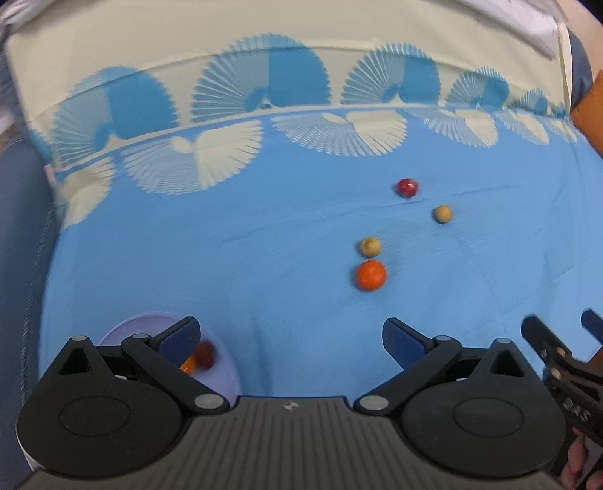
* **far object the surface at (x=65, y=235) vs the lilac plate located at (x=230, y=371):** surface at (x=65, y=235)
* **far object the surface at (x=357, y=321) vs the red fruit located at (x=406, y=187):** red fruit located at (x=406, y=187)
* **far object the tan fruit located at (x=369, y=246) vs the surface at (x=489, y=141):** surface at (x=489, y=141)
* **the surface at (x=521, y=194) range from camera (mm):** 424
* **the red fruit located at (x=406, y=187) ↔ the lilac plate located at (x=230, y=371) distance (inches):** 14
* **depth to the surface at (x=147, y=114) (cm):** 43
